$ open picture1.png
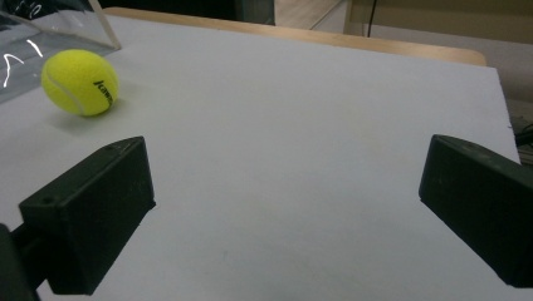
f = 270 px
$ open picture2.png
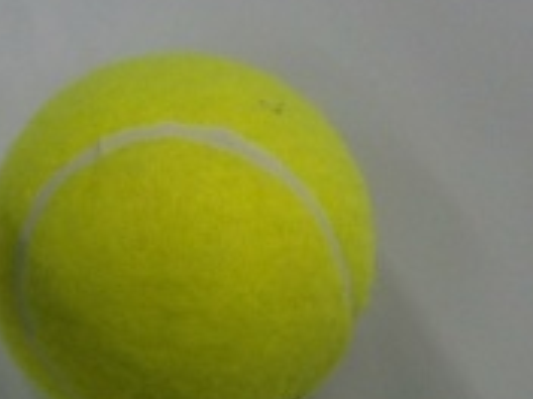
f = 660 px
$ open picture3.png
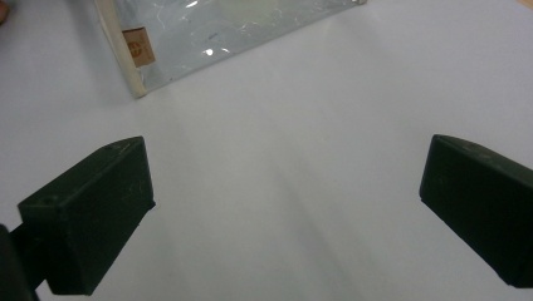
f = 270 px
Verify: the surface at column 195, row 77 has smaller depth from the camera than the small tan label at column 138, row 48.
nope

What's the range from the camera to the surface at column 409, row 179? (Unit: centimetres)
19.7

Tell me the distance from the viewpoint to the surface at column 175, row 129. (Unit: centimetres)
22.9

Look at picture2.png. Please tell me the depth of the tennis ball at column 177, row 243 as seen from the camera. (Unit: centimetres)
8.6

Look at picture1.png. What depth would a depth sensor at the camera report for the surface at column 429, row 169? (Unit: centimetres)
8.5

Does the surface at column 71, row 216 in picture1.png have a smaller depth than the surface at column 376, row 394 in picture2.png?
yep

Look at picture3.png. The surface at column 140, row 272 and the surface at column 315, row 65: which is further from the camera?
surface at column 315, row 65

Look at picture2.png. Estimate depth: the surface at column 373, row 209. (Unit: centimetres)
15.6

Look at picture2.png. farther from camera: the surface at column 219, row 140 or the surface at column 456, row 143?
surface at column 456, row 143

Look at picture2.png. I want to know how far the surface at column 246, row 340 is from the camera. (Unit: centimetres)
8.9

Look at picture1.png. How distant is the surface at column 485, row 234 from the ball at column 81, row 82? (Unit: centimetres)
31.2

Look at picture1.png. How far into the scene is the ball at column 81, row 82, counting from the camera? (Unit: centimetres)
25.8

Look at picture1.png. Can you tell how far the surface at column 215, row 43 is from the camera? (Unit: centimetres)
43.1

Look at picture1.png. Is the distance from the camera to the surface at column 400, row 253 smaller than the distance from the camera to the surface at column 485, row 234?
nope

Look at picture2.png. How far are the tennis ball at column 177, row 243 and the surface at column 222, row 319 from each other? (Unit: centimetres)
1.2

